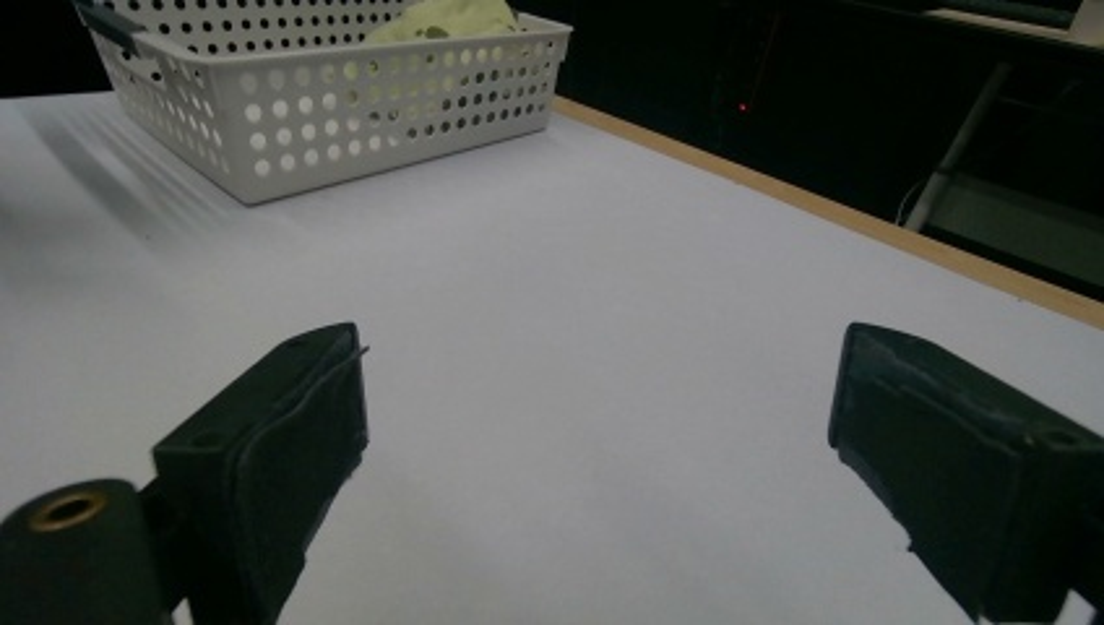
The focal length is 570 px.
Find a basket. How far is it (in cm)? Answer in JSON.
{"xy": [292, 110], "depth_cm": 31.5}
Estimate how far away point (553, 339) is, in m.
0.264
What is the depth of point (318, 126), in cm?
33.0
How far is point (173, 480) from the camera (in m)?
0.060
